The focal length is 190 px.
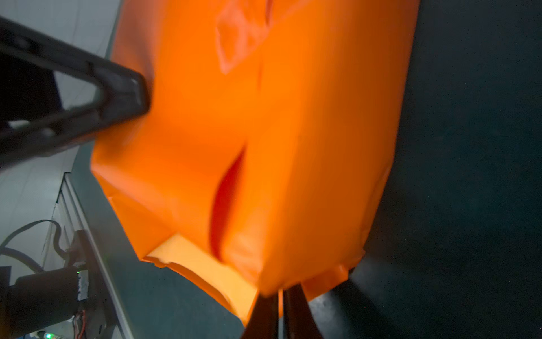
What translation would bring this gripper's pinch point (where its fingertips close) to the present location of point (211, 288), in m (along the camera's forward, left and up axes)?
(0.050, 0.050, -0.039)

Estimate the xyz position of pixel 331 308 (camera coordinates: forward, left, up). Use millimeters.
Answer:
(102, -29, -74)

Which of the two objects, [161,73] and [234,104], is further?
[161,73]

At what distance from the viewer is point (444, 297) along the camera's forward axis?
7.9 cm

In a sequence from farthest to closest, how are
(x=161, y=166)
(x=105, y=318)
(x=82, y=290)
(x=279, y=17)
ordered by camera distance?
(x=82, y=290)
(x=105, y=318)
(x=161, y=166)
(x=279, y=17)

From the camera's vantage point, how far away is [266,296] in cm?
6.7

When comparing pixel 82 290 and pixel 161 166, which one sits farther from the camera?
pixel 82 290

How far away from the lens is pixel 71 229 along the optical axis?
0.364 metres

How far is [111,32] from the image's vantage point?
0.425 meters

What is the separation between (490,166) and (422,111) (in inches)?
1.31

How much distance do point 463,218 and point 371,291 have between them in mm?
51

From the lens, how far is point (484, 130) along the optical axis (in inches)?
3.10

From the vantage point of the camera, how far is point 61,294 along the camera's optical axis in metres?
0.236

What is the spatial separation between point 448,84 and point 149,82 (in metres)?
0.137

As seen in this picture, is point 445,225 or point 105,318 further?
point 105,318

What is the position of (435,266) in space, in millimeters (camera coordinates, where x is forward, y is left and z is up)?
(82, -68, -42)

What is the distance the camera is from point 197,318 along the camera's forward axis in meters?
0.156

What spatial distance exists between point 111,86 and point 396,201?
138mm

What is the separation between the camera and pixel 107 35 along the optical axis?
0.422m

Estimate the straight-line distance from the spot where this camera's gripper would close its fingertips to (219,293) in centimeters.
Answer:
7.5

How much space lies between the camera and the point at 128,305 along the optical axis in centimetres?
21.8

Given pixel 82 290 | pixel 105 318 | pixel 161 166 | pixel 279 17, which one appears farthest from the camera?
pixel 82 290

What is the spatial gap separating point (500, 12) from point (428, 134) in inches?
2.16

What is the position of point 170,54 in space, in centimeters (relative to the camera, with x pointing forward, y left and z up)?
(7.8, 4.4, 4.2)

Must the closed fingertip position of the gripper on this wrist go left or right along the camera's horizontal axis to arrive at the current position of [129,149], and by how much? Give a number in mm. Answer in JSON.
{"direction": "left", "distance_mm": 68}

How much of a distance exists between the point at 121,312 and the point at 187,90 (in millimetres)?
284

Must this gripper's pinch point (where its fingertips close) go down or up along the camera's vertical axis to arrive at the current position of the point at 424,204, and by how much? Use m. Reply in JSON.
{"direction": "up", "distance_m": 0.033}
